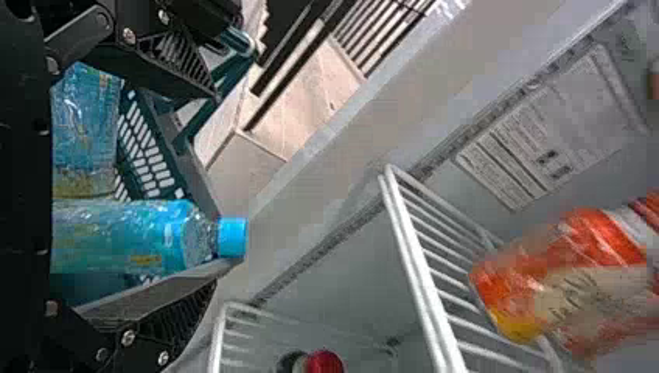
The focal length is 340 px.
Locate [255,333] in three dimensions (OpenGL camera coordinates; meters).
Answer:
(-0.103, -0.194, -0.438)

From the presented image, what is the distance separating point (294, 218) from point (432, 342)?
19.9 centimetres

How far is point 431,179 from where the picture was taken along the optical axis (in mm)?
336

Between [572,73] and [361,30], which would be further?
[361,30]

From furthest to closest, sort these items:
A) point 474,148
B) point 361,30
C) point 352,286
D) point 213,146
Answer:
point 361,30 > point 213,146 > point 352,286 > point 474,148

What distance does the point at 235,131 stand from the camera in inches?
45.01

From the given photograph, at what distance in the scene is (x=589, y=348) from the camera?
0.294 m

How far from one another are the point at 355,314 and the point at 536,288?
33.8 cm

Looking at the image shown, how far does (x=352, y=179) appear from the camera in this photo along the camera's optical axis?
12.79 inches

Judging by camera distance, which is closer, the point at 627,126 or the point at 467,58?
the point at 467,58

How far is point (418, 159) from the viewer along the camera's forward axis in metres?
0.317

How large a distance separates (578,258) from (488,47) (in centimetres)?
16.1

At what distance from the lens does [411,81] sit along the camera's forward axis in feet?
0.873

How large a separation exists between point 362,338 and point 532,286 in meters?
0.411

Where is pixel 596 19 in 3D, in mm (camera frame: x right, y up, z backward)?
(191, 121, -245)

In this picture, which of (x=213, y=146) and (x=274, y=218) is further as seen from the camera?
(x=213, y=146)

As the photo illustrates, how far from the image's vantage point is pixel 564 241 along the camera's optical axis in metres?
0.215

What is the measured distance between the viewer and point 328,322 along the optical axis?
1.703 feet

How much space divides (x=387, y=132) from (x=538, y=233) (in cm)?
13.8

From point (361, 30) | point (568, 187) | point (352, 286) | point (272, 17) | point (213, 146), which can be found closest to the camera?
point (568, 187)

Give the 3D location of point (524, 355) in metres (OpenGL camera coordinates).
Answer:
(0.156, -0.140, -0.275)

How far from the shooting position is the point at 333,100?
2.160 m

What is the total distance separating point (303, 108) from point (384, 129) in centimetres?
148.7
